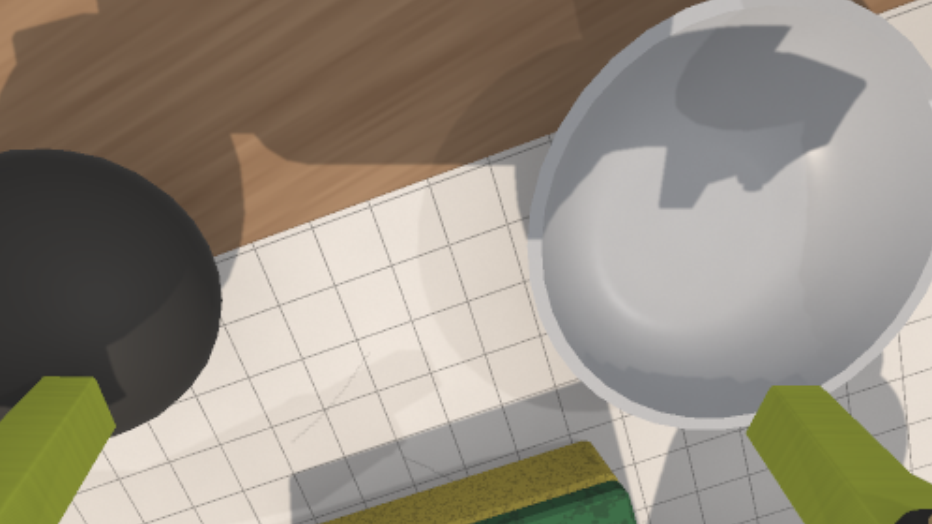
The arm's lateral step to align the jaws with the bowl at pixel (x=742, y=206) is 7.6 centimetres right.
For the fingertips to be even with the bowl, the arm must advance 6.0 centimetres.
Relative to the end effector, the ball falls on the left.
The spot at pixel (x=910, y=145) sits 11.8 centimetres from the gripper's fingertips.
